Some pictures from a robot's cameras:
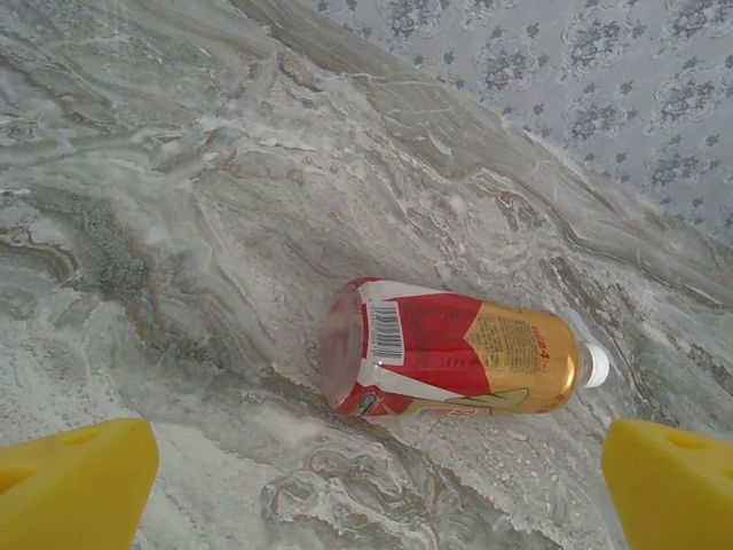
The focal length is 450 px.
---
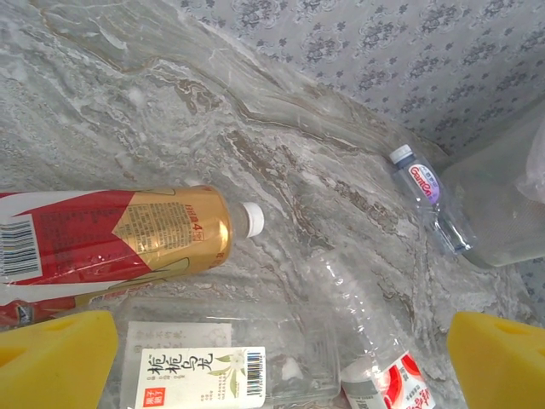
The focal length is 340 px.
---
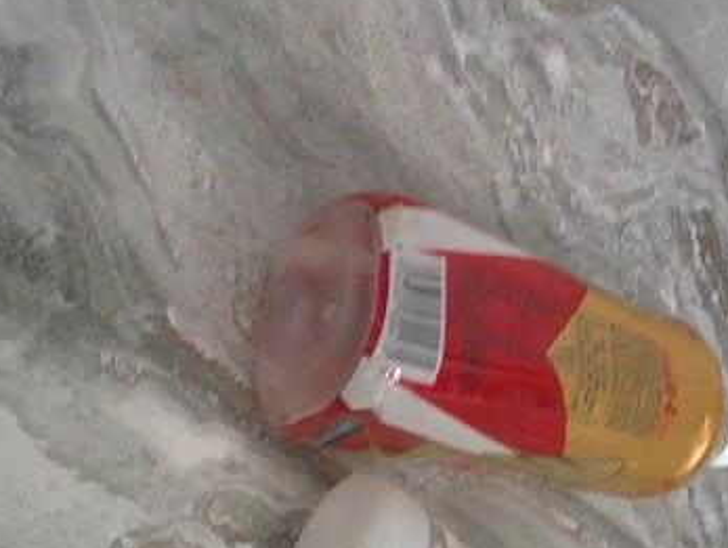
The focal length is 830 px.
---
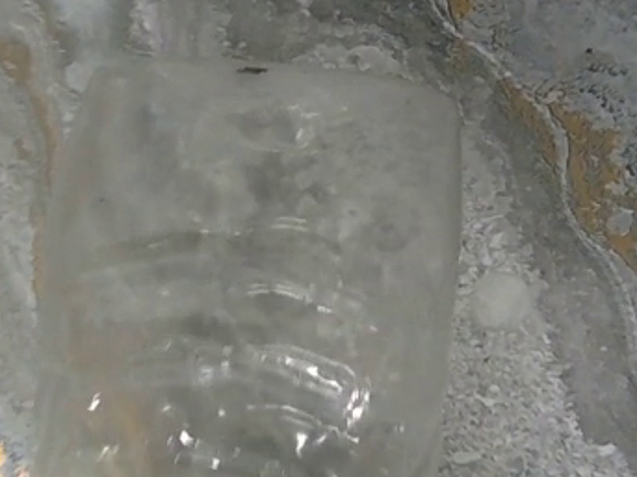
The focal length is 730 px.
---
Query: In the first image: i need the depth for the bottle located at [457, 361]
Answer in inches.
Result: 8.8 inches
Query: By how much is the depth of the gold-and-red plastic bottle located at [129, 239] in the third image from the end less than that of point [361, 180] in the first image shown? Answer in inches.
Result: 6.4 inches
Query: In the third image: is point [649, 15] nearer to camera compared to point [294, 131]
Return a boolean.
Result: False
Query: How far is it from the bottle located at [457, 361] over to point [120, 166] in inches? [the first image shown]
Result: 9.3 inches
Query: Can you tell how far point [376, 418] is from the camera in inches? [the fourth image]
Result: 6.1 inches
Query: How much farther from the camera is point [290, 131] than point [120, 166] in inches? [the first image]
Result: 2.9 inches
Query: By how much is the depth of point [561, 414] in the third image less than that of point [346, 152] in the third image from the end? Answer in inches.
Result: 10.3 inches
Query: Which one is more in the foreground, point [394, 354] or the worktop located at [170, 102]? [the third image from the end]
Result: Point [394, 354]
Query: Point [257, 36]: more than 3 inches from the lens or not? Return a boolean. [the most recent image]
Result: True
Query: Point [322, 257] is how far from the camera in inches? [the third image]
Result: 8.8 inches
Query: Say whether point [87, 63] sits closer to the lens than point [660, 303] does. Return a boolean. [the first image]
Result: True
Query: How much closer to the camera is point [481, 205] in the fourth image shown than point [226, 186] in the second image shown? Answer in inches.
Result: 7.3 inches
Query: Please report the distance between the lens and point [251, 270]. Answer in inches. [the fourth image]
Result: 5.9 inches
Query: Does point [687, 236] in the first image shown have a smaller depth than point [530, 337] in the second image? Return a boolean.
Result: False
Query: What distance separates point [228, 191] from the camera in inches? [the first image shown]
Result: 11.9 inches
